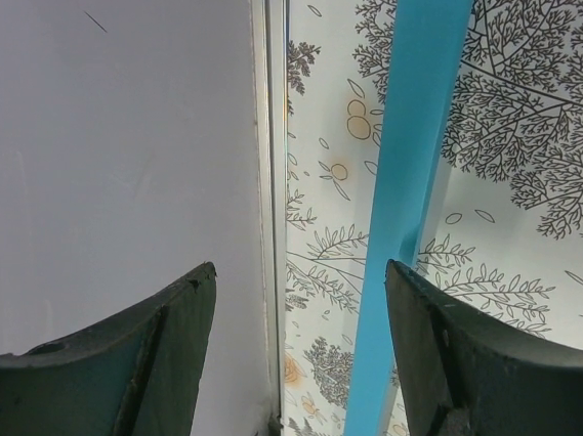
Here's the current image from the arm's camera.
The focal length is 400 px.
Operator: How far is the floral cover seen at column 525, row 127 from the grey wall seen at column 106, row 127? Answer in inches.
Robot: approx. 6.8 in
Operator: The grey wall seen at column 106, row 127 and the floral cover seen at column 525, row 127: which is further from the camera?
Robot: the grey wall
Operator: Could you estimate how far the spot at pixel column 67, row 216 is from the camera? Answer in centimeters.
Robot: approx. 18.8 cm
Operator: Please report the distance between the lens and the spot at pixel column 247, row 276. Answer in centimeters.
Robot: approx. 32.6 cm
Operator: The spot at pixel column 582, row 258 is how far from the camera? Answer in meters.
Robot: approx. 0.131 m
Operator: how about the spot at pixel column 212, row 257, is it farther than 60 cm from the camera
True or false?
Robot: false
